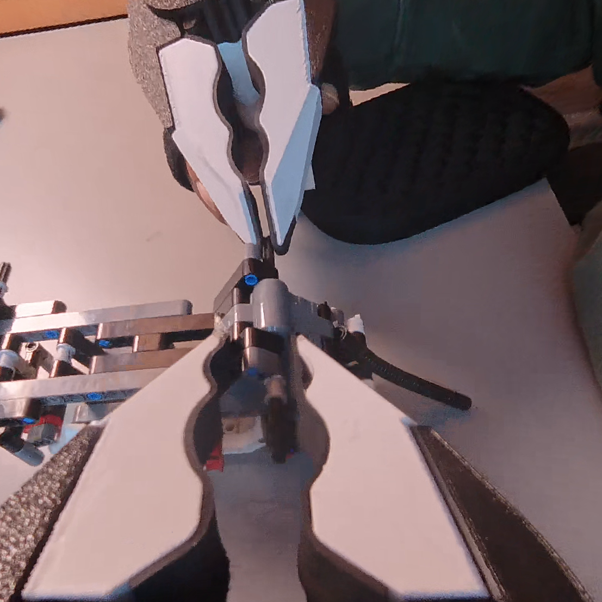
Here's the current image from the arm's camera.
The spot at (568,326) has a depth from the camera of 24 centimeters.
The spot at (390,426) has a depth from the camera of 9 centimeters.
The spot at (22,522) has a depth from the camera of 6 centimeters.
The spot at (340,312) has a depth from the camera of 18 centimeters.
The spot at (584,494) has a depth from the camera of 19 centimeters.
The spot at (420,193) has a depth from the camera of 29 centimeters.
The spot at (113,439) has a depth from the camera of 9 centimeters.
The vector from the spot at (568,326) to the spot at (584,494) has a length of 9 centimeters.
